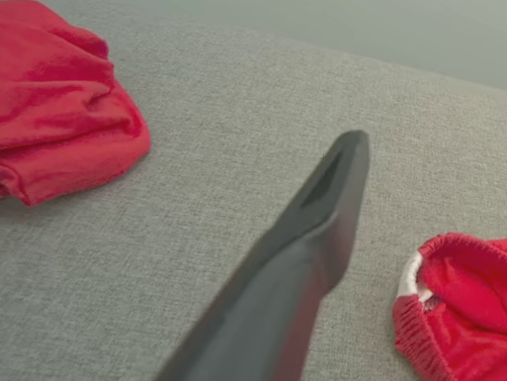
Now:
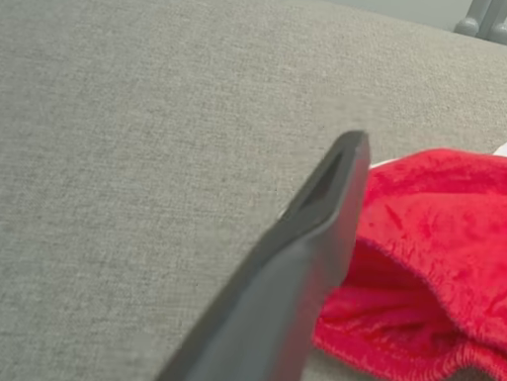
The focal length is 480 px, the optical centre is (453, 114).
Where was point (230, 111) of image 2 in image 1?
[371, 179]
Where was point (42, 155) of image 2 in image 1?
[232, 216]
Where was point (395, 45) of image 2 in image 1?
[499, 116]
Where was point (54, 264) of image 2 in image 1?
hidden
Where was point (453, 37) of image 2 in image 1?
out of view
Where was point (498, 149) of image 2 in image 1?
out of view
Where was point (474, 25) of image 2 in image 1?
out of view
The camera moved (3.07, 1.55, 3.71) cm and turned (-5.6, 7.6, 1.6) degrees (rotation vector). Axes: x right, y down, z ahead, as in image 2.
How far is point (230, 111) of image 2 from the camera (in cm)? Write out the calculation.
Same point in image 1: (371, 179)
Lens distortion: small
With the camera's turn undone = (371, 179) rotated by (5.6, -7.6, -1.6) degrees = (306, 136)
Parallax in x = 306 - 230 = 76 px
Pixels from centre = 306 - 453 = -147 px
Depth = (focal length × move right - pixels from centre × move ahead) / parallax = (480 × 3.07 - (-147) × 3.71) / 76 = (1473.6 - (-545.37)) / 76 = 2018.97 / 76 = 26.6 cm
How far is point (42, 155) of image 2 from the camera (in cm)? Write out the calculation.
Same point in image 1: (232, 216)
Lens distortion: too large to triangulate
Estimated depth ≈ 20.3 cm
